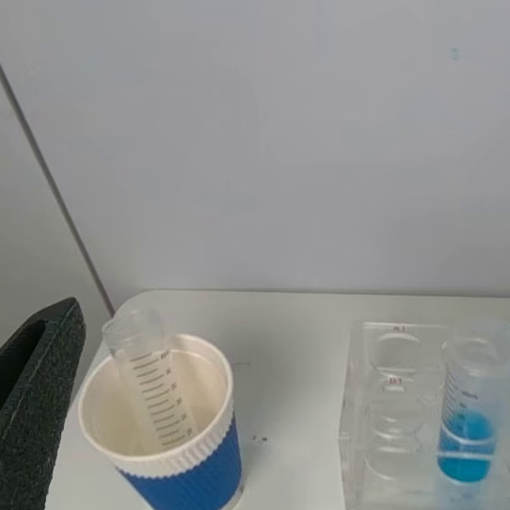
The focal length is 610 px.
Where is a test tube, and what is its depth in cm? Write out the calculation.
Position in the image: (135, 340)
Endpoints: (124, 387), (174, 370)
Span in the image = √((174 - 124)² + (387 - 370)²) = 53 px
True span ≈ 2.9 cm
Depth = focal length · true span / span in the image = 610 · 2.9 / 53 = 33.4 cm
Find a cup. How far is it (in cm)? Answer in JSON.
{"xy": [186, 478], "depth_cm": 31.3}
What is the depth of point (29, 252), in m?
0.53
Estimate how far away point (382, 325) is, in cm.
45.3
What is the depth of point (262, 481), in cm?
38.3
